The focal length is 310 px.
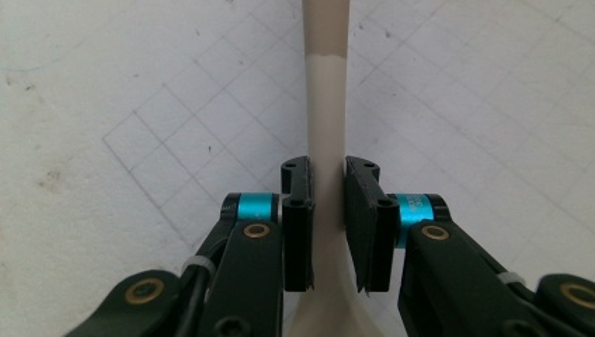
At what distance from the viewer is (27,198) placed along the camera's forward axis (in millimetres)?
140

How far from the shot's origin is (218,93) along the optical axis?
150 mm

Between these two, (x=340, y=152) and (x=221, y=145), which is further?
(x=221, y=145)

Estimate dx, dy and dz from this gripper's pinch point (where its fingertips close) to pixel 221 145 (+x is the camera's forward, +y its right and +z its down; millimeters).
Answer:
(28, -45, -18)

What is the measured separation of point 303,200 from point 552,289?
1.99 inches

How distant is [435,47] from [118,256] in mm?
175

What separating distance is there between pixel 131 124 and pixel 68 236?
0.057m

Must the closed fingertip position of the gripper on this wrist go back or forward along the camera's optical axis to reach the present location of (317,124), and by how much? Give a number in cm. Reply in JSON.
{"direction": "back", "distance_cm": 2.0}

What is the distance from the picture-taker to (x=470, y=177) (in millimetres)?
129

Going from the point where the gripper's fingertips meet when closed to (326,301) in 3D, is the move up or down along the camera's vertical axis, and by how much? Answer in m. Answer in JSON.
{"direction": "down", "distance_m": 0.033}

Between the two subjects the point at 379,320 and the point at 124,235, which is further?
the point at 124,235

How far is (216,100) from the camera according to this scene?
14.9 centimetres

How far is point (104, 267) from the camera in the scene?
129mm

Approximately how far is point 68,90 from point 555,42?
24.3 centimetres

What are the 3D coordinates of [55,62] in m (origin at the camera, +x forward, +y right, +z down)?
(0.162, -0.130, -0.057)

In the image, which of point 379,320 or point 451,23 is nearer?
point 379,320

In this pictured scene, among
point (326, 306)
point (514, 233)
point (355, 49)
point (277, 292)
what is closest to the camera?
point (277, 292)

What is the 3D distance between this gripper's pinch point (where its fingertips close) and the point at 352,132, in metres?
0.038

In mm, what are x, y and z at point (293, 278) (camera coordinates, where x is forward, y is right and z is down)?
(79, -1, 28)

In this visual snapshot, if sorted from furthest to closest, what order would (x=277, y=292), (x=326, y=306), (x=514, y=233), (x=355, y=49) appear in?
(x=355, y=49)
(x=514, y=233)
(x=326, y=306)
(x=277, y=292)

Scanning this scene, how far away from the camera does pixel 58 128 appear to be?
150 mm

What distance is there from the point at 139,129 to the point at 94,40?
64mm

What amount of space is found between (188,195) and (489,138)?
13.5cm

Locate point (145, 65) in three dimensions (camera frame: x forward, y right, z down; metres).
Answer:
(0.158, -0.079, -0.054)

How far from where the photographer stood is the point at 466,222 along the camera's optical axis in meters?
0.124

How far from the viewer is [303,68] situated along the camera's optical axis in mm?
150

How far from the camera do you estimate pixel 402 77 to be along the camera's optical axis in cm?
14.5
